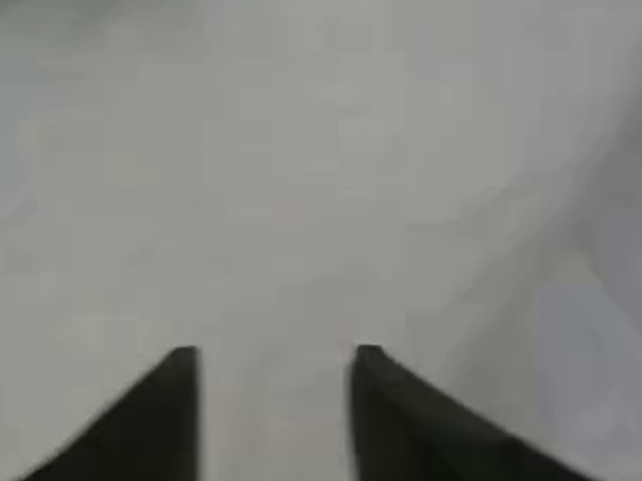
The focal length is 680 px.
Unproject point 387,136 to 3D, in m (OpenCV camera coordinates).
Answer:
(0.019, -0.031, 0.213)

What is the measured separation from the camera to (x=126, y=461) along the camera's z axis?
0.212 feet

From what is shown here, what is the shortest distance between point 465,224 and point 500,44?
5.5 centimetres

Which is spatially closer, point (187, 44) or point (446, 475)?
point (446, 475)

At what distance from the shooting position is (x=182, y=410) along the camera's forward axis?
7.7 centimetres

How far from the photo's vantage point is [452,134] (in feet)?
0.696

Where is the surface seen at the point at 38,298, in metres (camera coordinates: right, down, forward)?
(-0.094, 0.019, 0.213)

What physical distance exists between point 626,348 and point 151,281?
139 millimetres

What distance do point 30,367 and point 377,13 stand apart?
6.26 inches

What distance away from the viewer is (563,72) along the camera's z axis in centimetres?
21.3

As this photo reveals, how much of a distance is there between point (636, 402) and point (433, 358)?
0.054 metres

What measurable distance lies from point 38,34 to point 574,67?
172 millimetres

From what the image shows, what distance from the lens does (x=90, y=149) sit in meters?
0.218

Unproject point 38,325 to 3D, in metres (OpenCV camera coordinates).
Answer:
(-0.094, 0.028, 0.211)

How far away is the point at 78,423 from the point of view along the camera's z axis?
20.7cm

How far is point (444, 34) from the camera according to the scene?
216mm

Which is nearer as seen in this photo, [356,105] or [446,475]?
[446,475]

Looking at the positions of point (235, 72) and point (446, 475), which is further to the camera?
point (235, 72)

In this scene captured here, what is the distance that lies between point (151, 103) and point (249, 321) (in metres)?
0.079

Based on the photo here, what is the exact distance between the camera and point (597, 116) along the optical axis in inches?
8.33

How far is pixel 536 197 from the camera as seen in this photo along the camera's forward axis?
0.684 ft
